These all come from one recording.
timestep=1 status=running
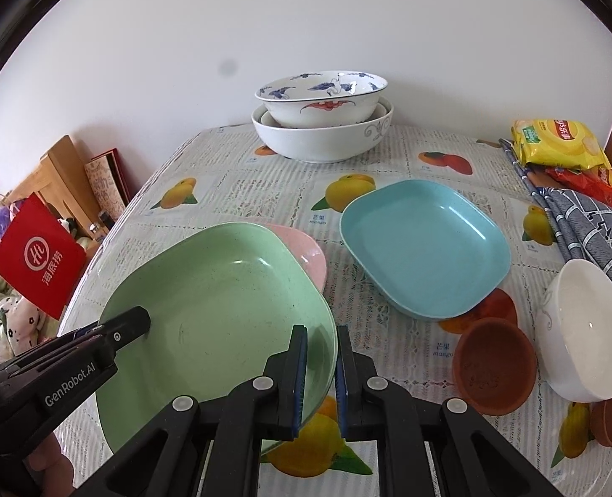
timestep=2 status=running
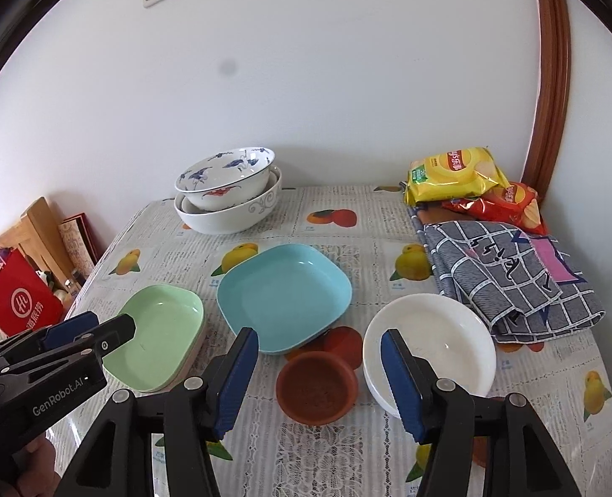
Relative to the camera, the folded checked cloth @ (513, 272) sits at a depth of 27 centimeters.
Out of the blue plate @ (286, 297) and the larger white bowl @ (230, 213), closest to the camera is the blue plate.
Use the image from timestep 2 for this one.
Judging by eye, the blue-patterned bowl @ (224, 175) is 49 centimeters from the camera.
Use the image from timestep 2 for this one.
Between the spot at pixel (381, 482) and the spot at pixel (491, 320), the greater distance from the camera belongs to the spot at pixel (491, 320).
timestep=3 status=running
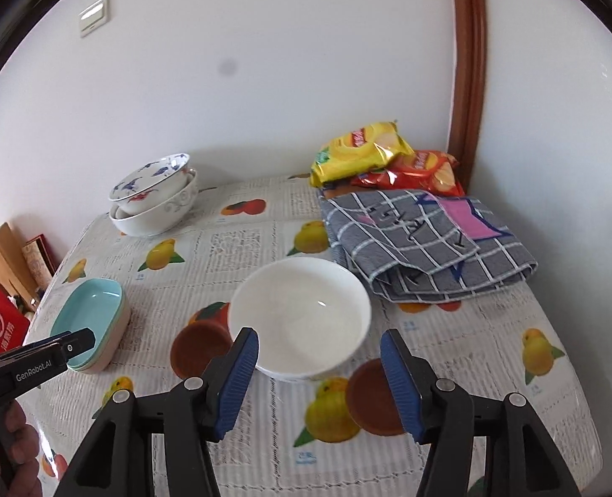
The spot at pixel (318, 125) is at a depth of 51 centimeters.
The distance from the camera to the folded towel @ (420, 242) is 31 centimeters.
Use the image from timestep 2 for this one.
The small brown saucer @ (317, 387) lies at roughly 21 centimeters from the camera.
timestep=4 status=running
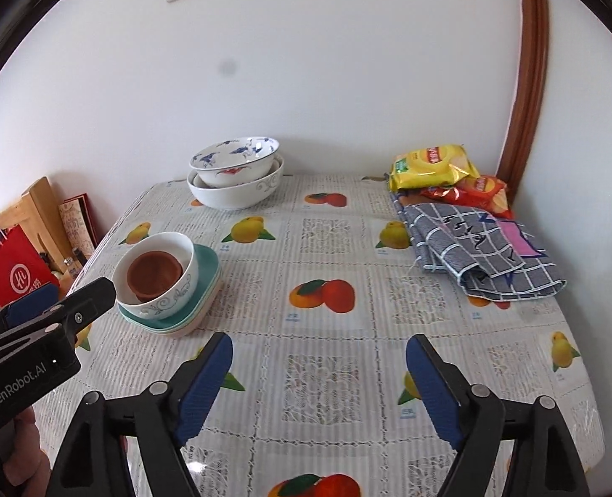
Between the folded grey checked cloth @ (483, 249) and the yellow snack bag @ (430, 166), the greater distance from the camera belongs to the yellow snack bag.
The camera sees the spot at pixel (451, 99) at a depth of 47 centimeters.
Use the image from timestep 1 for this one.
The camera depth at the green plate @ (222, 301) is 16 centimeters.
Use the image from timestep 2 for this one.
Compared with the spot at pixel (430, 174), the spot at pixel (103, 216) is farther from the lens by 23 centimeters.
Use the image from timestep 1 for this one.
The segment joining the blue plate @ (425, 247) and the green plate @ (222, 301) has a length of 18 centimeters.
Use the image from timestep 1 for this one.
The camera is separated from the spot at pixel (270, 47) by 36 centimeters.
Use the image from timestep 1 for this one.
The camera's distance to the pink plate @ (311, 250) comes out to 20 centimeters.
